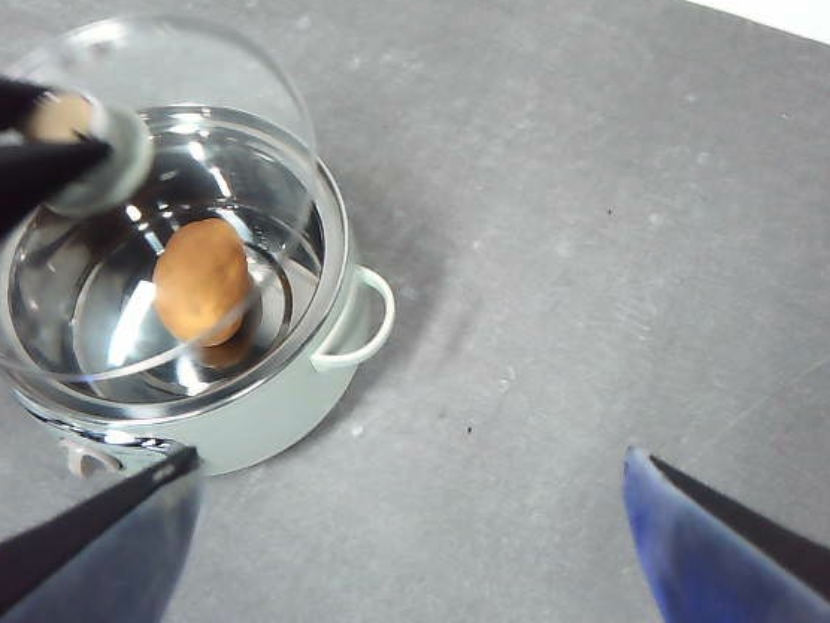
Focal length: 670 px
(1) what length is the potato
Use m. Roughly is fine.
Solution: 0.09 m
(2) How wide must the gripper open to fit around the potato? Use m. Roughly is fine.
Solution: 0.06 m
